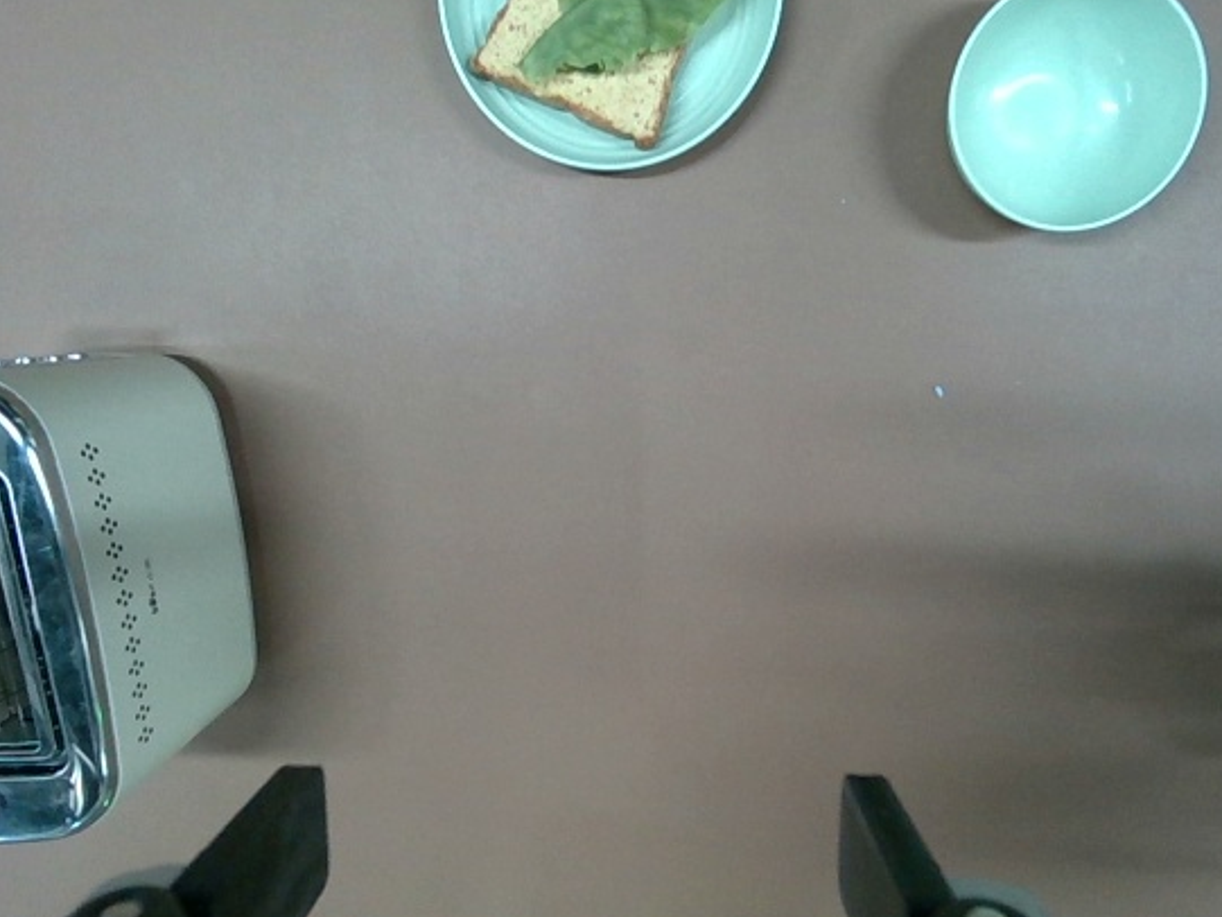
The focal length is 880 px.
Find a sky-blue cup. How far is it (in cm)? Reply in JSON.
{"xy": [1080, 80], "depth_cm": 50.3}
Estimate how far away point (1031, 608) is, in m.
0.584
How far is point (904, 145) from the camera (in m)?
0.528
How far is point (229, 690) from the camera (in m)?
0.573
